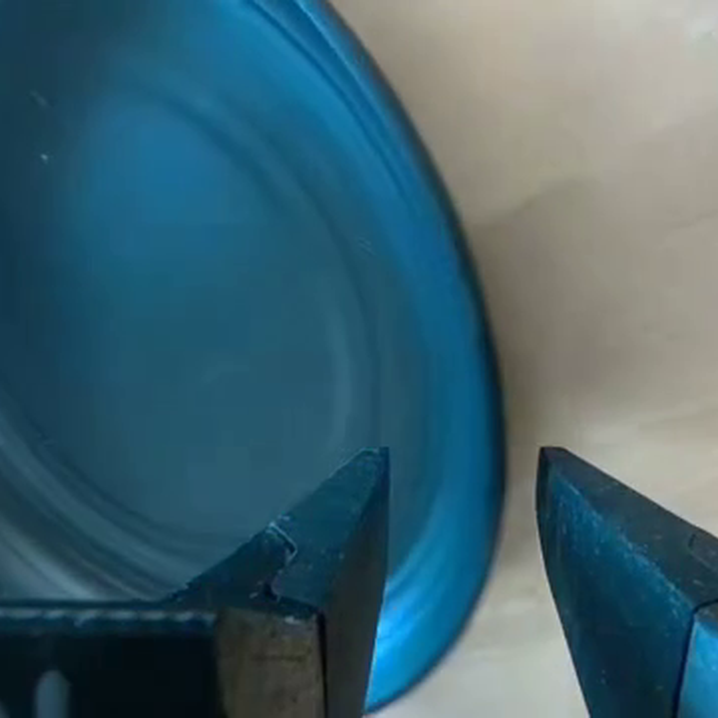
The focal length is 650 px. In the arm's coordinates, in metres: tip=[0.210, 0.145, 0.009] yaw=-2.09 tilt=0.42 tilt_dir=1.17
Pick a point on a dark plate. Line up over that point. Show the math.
Dark plate: at (122, 268)
Spot straight below the gripper: (510, 420)
Offset right in the picture ≈ -0.094 m
Offset up in the picture ≈ 0.023 m
Picture right, in the arm's axes = (cos(yaw), sin(yaw)) = (cos(-2.09), sin(-2.09)) = (-0.496, -0.868)
Picture up, in the arm's axes = (-sin(yaw), cos(yaw)) = (0.868, -0.496)
Move = offset right × picture right + offset up × picture up = -0.094 × (-0.496, -0.868) + 0.023 × (0.868, -0.496) = (0.067, 0.070) m
Target = tip + move = (0.210, 0.145) + (0.067, 0.070) = (0.277, 0.215) m
Length of the move = √(0.067² + 0.070²) = 0.097 m
Already lined up (within 0.02 m)? 0.097 ≥ 0.02, so no
